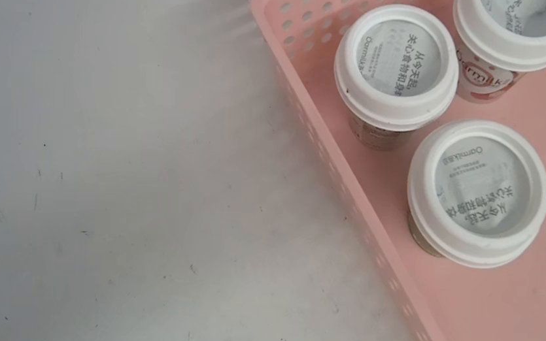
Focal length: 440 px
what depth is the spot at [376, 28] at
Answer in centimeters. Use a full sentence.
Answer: From the look of it, the spot at [376, 28] is 25.3 cm from the camera.
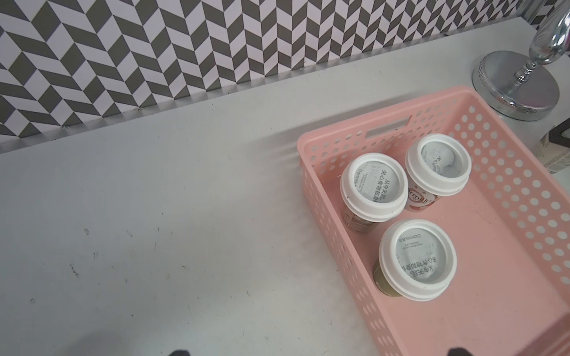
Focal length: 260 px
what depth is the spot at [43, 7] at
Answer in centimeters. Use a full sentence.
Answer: From the look of it, the spot at [43, 7] is 31.2 cm from the camera.
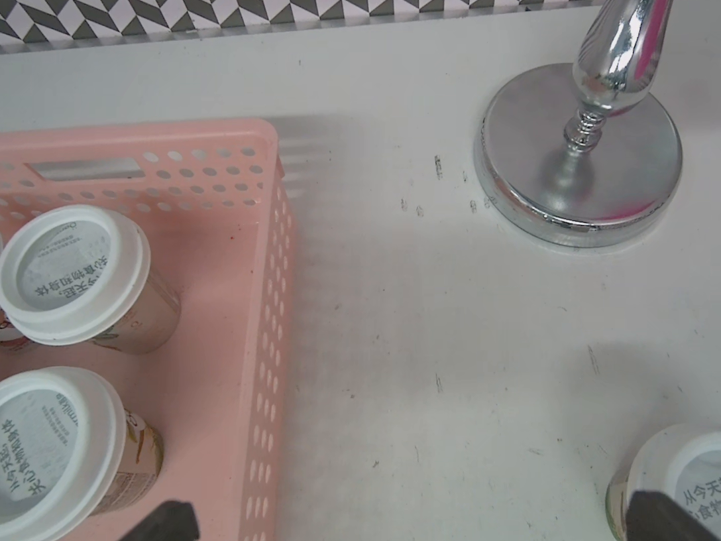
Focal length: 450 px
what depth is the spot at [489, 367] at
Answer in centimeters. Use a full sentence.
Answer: From the look of it, the spot at [489, 367] is 27.9 cm from the camera.
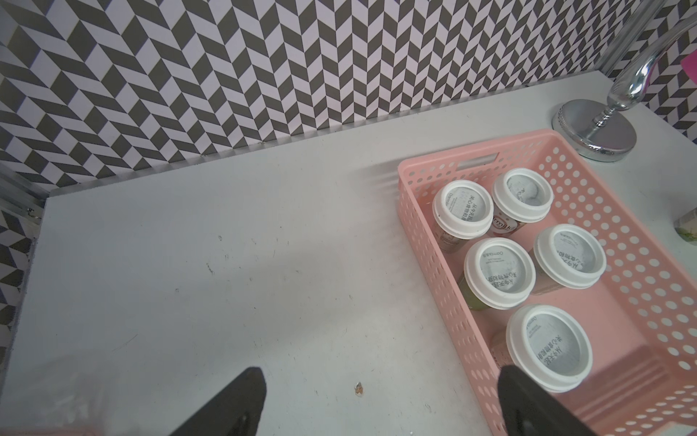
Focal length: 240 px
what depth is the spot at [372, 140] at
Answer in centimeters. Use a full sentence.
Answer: From the look of it, the spot at [372, 140] is 44.6 cm from the camera.
